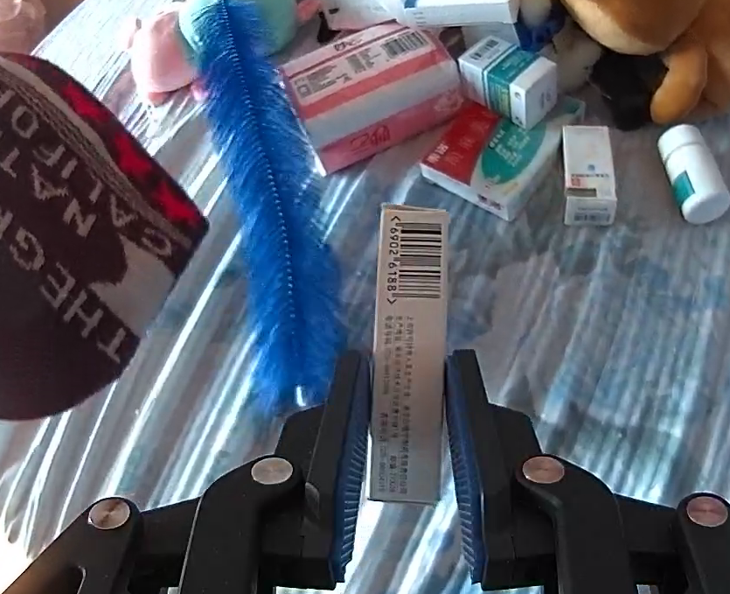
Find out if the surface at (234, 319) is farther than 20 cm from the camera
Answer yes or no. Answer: Yes
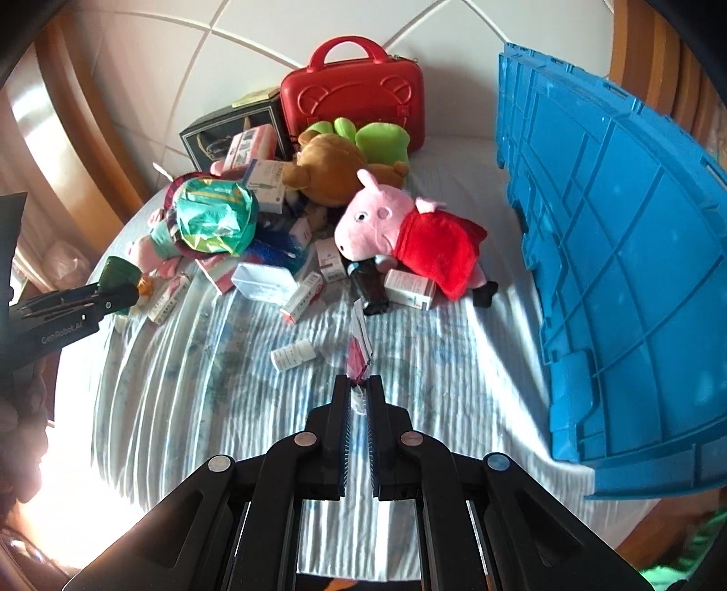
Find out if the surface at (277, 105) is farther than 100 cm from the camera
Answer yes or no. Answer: No
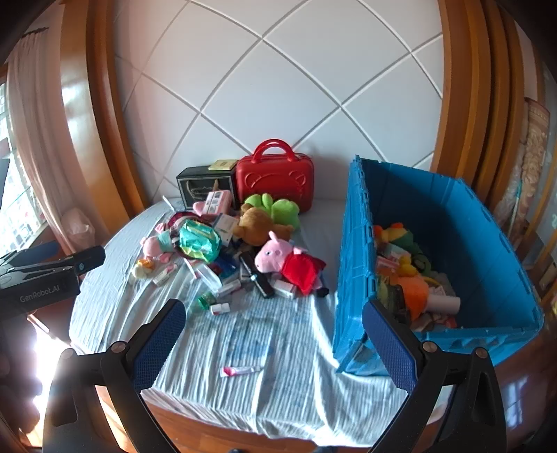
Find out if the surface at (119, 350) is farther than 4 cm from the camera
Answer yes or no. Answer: Yes
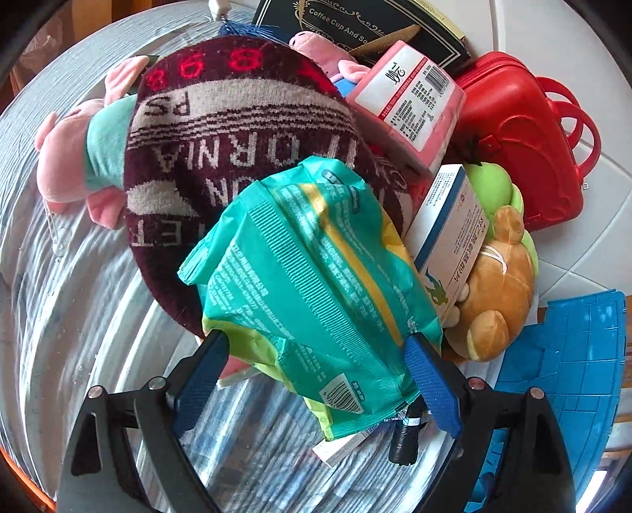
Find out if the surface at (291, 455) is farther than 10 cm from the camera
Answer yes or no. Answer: Yes
